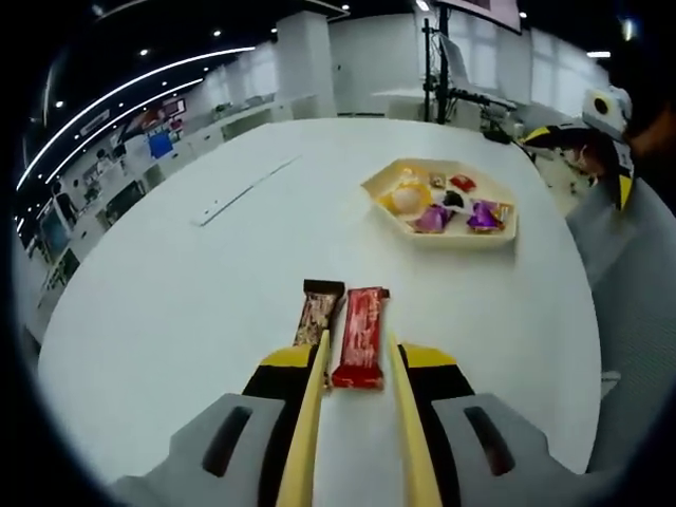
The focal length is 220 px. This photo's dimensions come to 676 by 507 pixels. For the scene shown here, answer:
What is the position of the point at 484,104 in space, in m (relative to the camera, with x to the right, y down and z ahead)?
(0.496, -0.560, 0.610)

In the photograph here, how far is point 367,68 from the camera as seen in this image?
339.4cm

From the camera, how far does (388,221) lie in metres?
0.27

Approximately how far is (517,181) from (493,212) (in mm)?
209

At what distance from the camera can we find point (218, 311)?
19.4cm

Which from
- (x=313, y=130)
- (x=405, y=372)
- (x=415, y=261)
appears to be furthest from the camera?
(x=313, y=130)

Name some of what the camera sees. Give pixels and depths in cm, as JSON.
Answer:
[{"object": "red-wrapped bar", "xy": [360, 336], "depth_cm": 15.6}]

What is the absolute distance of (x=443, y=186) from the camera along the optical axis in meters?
0.32

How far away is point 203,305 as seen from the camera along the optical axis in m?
0.20

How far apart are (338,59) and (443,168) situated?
5.00 m

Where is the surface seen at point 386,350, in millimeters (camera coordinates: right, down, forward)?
(24, 77, 159)

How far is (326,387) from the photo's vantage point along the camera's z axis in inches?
5.40

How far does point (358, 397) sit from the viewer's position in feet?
0.44

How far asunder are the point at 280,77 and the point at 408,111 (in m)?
3.32

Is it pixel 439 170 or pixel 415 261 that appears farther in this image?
pixel 439 170

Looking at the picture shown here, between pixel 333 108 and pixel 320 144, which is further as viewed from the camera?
pixel 333 108

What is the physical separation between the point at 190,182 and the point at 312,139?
389mm

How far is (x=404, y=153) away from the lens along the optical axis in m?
0.45
